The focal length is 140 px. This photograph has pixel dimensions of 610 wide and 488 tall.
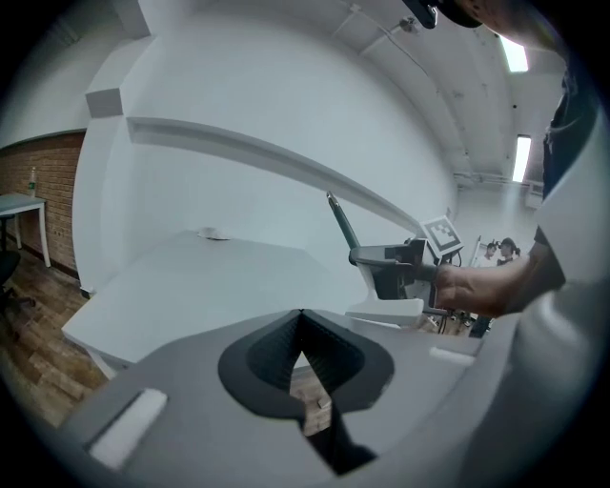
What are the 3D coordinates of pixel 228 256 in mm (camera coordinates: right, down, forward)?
(-395, 76, 703)

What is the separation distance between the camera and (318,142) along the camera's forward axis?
3.294ft

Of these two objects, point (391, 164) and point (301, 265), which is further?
point (391, 164)

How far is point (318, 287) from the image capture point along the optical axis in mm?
676

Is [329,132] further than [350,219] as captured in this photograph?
No

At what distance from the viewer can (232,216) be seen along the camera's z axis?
1.00m

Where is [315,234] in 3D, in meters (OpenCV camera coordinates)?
(0.105, -0.070, 1.321)

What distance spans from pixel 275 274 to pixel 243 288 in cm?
20.3

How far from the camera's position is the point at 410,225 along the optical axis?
1.96 m

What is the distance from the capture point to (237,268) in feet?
2.04

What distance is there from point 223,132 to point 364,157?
3.986 ft

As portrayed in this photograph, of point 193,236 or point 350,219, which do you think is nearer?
point 193,236

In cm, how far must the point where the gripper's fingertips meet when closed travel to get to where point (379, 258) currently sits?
16.3

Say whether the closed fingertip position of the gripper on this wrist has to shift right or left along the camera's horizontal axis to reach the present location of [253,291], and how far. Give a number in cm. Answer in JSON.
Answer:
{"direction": "left", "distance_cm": 19.1}

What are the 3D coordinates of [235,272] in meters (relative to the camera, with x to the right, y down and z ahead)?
(-0.293, 0.129, 0.583)

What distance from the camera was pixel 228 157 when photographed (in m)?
0.87

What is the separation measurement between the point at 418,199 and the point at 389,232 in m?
0.74

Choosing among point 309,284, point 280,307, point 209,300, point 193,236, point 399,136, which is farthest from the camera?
point 399,136

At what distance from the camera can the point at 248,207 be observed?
102.8cm

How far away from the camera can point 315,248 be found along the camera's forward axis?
136.4 cm

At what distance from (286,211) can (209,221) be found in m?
0.60

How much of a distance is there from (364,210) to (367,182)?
30.9 cm

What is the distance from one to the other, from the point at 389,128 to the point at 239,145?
5.227ft

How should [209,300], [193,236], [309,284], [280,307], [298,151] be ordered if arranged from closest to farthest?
[209,300] < [280,307] < [309,284] < [193,236] < [298,151]

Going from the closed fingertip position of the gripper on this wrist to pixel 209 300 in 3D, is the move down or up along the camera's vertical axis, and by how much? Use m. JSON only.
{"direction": "down", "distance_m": 0.120}

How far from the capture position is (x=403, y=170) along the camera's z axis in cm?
147.4

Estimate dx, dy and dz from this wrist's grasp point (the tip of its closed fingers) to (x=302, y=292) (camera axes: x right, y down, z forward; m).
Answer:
(-0.012, 0.157, 0.479)
